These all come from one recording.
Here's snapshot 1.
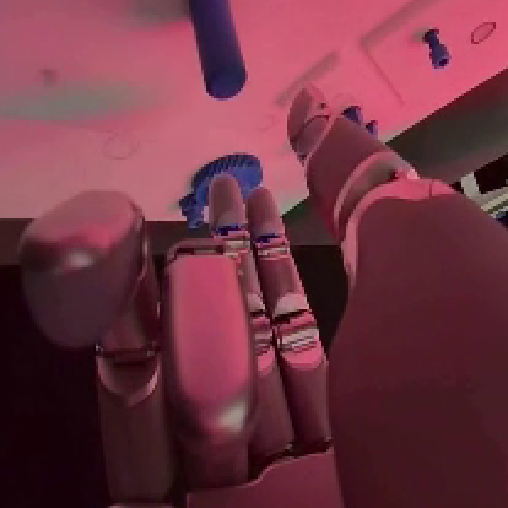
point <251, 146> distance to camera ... 25.7 centimeters
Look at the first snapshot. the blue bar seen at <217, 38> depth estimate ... 11.2 centimeters
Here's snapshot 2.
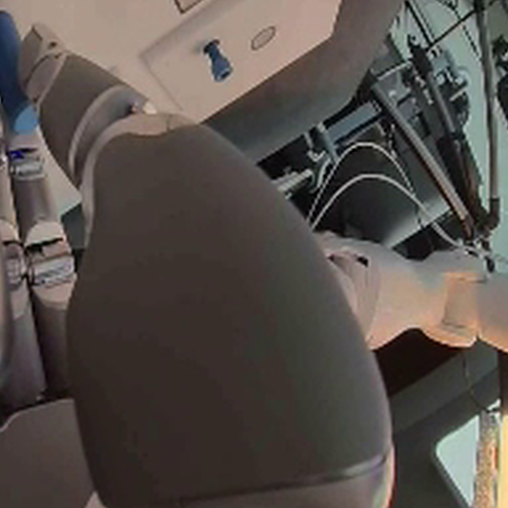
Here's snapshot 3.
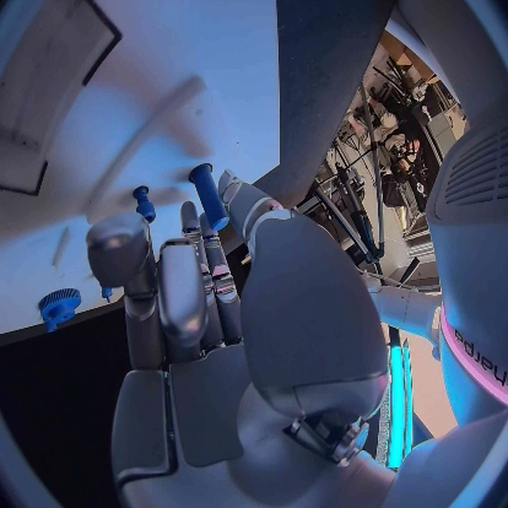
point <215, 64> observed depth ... 6.3 centimeters
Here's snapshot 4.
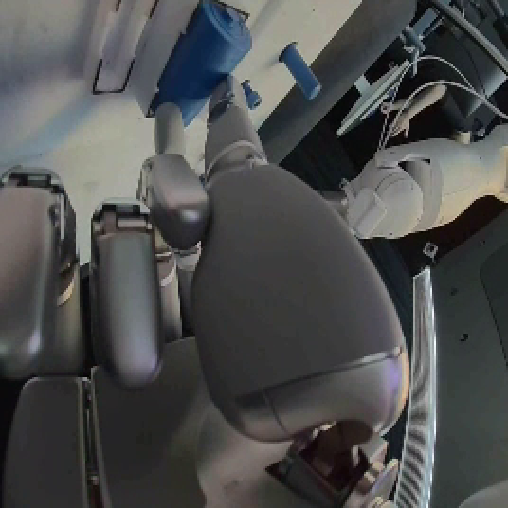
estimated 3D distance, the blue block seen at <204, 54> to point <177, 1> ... 2.3 centimeters
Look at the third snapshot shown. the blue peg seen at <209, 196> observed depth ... 11.9 centimeters
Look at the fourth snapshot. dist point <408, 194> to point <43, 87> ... 39.1 centimeters
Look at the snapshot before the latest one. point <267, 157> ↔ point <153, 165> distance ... 14.0 centimeters
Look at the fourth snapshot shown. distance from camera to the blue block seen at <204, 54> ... 9.8 centimeters
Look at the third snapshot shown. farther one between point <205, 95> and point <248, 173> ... point <248, 173>
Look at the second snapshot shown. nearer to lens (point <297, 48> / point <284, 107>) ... point <297, 48>
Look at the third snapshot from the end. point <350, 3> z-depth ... 31.2 centimeters
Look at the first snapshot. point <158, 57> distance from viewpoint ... 15.4 centimeters
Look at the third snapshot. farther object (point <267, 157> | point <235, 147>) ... point <267, 157>
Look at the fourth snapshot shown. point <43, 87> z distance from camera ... 7.7 centimeters
